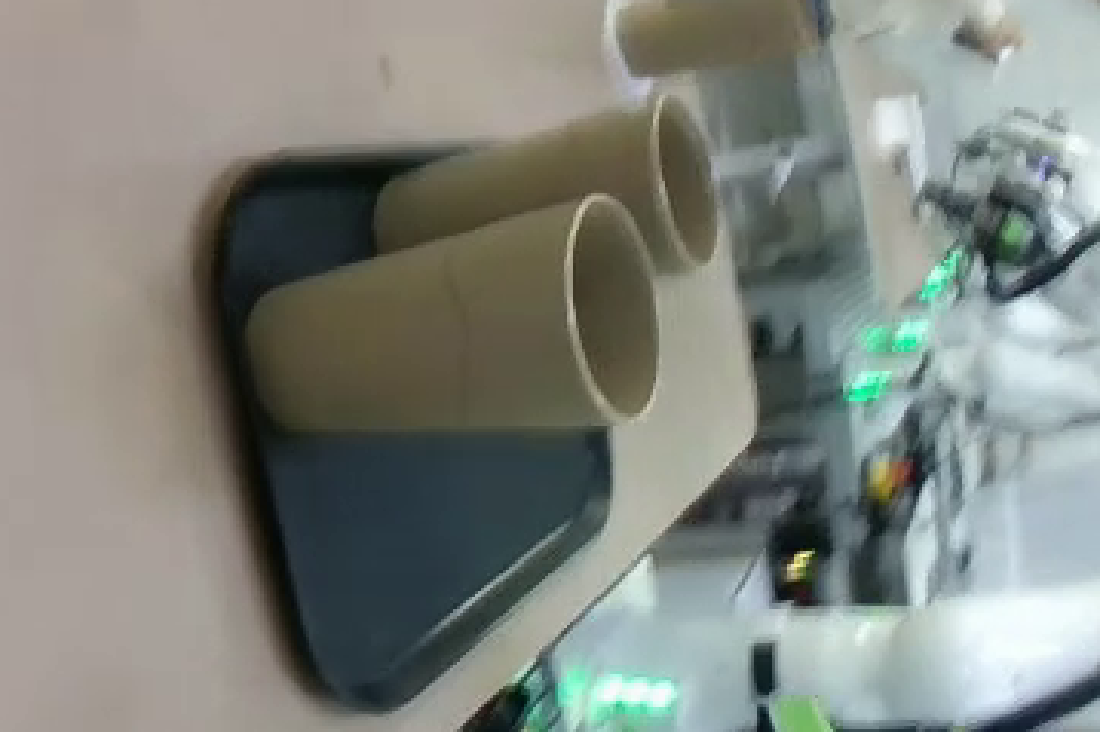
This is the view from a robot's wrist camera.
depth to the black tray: 54.2 centimeters.
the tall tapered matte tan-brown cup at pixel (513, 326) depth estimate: 38.4 centimeters.
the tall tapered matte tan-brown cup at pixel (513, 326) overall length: 16.7 centimeters.
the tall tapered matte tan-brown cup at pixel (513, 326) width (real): 7.4 centimeters.
